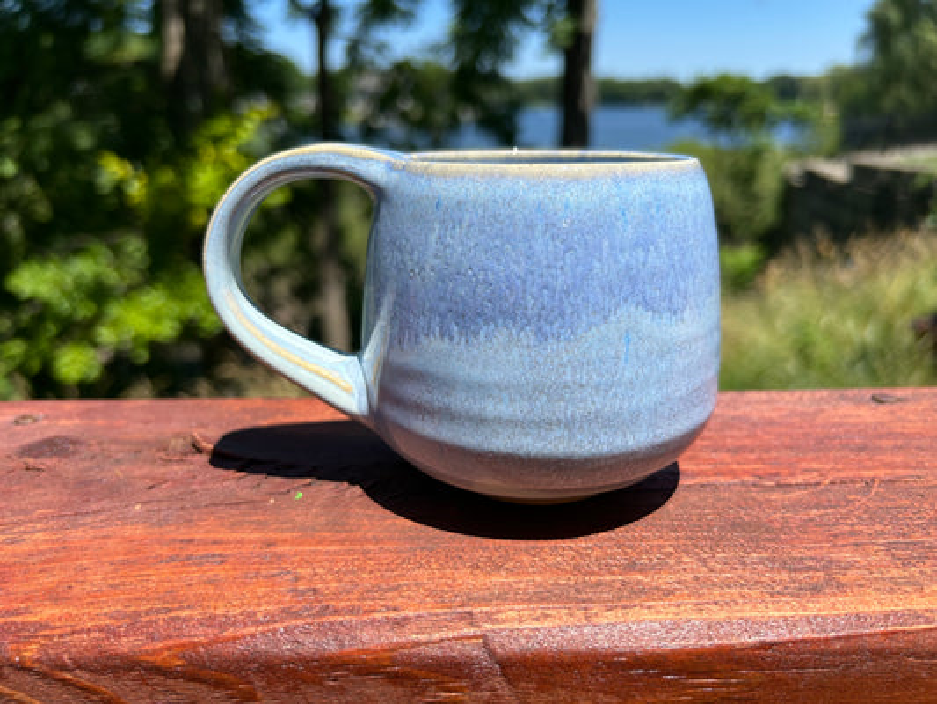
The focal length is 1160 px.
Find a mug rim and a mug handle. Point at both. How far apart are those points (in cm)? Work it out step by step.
Mug rim: at (547, 159), depth ≈ 30.6 cm
Mug handle: at (231, 286), depth ≈ 28.3 cm
Offset in the image plane ≈ 8.6 cm
Depth offset = 30.6 - 28.3 = 2.3 cm
Straight-line distance = sqrt(offset in the image plane^2 + depth offset^2) = sqrt(8.6^2 + 2.3^2) = 8.9 cm
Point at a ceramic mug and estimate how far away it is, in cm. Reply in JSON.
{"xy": [510, 310], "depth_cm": 24.8}
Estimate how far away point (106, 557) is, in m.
0.261
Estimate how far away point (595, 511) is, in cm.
28.2
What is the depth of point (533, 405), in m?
0.251
